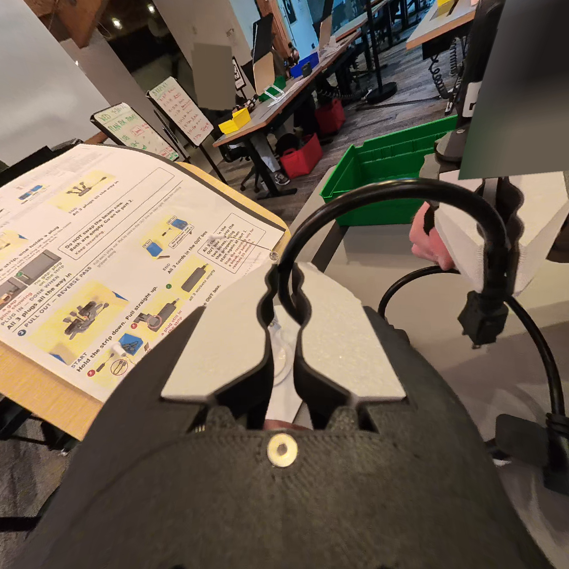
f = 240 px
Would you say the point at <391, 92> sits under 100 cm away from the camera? Nope.
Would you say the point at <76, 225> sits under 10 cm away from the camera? Nope.
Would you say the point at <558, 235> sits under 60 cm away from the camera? Yep.
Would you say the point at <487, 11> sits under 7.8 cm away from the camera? Nope.
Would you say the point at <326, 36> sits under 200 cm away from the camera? Nope.
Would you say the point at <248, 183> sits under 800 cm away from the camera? Yep.
